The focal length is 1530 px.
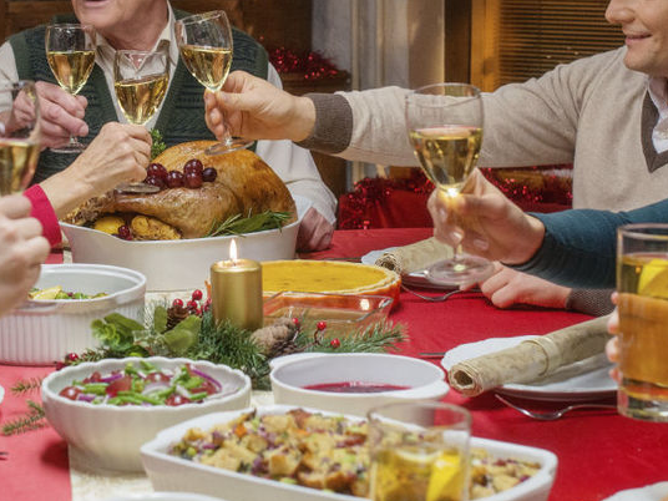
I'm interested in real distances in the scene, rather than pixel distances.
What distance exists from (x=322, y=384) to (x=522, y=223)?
49 cm

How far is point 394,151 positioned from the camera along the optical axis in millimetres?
3051

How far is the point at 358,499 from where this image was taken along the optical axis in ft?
4.45

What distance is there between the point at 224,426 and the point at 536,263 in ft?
2.77

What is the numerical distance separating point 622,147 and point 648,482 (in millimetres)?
1405

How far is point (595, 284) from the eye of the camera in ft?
7.66

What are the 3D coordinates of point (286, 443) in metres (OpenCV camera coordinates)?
(-0.05, 0.18, 1.47)

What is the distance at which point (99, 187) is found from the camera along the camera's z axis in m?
2.48

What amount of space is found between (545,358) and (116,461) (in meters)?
0.56

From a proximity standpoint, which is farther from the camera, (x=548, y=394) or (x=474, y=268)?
(x=474, y=268)

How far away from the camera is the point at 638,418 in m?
1.54

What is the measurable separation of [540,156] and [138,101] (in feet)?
3.73

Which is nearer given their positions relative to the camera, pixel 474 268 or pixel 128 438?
pixel 128 438

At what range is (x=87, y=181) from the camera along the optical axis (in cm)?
247

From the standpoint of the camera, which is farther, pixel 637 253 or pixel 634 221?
pixel 634 221

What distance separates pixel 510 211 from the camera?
85.4 inches

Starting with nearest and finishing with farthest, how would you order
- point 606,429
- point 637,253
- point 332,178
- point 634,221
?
point 637,253
point 606,429
point 634,221
point 332,178

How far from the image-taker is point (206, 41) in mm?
2439

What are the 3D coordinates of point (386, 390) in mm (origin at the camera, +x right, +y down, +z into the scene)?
(61, 164, 1821)

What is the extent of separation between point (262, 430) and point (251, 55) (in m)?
2.48

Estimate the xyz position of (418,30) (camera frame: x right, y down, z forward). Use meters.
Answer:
(0.28, -0.75, 5.27)

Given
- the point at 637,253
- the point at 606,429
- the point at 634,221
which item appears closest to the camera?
the point at 637,253

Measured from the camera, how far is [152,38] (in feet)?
12.8
